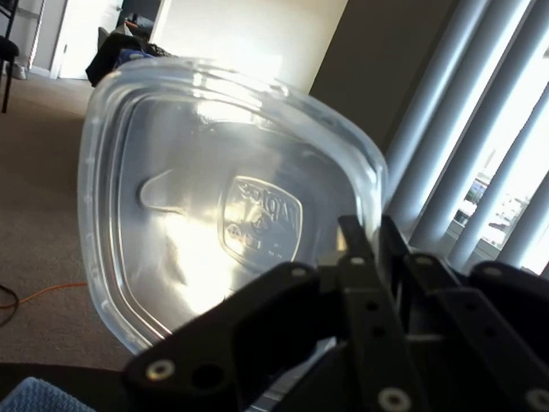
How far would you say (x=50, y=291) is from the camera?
1494 millimetres

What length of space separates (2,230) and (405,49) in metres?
1.652

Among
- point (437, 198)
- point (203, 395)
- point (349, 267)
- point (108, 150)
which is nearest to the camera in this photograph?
point (203, 395)

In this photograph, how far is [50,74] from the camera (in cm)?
442.2

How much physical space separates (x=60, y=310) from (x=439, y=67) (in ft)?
4.443

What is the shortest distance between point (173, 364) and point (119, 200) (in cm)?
14.8

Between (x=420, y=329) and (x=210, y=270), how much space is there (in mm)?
137

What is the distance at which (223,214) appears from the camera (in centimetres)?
22.5

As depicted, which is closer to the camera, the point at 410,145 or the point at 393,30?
the point at 410,145

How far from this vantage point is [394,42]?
3.629 feet

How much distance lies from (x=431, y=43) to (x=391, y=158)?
285 millimetres

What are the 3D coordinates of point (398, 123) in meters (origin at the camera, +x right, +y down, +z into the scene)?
(0.301, -0.200, 1.003)

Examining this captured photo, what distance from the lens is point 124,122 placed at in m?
0.207

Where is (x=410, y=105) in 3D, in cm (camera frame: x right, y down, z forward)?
(31.7, -23.4, 96.5)

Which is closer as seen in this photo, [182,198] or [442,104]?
[182,198]

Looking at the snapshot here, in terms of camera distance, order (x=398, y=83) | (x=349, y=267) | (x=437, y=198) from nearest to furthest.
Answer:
1. (x=349, y=267)
2. (x=437, y=198)
3. (x=398, y=83)

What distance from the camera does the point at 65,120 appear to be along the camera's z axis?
339.4 centimetres

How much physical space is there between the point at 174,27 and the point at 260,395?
3.701m

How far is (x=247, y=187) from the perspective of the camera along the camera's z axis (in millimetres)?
216

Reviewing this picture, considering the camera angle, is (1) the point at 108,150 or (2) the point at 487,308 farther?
(1) the point at 108,150

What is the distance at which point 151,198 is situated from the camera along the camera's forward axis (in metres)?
0.226

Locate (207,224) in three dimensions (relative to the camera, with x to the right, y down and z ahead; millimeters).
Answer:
(-36, 10, 228)

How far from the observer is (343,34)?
4.380ft
